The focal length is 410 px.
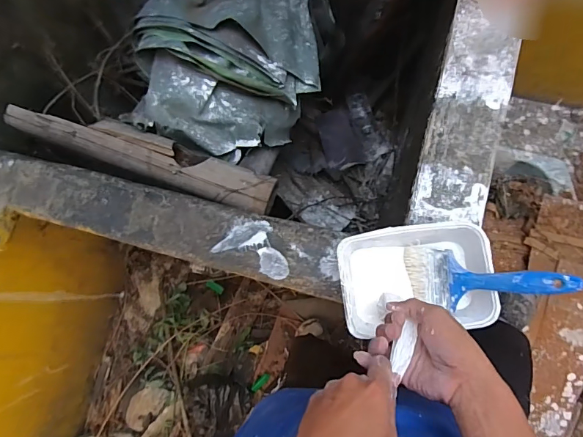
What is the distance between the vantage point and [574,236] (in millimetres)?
1160

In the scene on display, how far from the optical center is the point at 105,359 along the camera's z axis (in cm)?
134.1

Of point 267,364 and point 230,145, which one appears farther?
point 267,364

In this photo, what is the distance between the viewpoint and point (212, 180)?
2.255ft

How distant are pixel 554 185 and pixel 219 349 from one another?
1.130 meters

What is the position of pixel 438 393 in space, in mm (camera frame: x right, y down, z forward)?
(131, 156, 363)

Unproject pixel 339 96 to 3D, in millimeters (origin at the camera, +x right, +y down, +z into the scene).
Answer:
(151, -379, 1266)

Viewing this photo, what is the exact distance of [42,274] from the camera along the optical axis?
1.002 m

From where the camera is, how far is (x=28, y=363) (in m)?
1.017

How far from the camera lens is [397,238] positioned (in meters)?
0.506

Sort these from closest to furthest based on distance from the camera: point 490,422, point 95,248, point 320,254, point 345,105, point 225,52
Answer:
point 490,422 < point 320,254 < point 225,52 < point 95,248 < point 345,105

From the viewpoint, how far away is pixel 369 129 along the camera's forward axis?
1286 mm

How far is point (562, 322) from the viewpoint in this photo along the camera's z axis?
1.130 meters

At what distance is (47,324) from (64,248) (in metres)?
0.192

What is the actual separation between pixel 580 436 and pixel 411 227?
44.31 inches

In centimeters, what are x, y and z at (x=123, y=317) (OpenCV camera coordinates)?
(-54.7, 32.4, 135.5)

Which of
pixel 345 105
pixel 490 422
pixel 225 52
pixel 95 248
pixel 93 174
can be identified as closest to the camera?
pixel 490 422

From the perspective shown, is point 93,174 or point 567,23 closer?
point 93,174

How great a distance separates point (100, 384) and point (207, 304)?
0.423 metres

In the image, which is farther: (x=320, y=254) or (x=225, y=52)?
(x=225, y=52)

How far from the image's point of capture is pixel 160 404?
1.254 metres

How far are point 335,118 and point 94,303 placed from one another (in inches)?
35.49

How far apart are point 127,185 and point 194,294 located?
0.785 meters
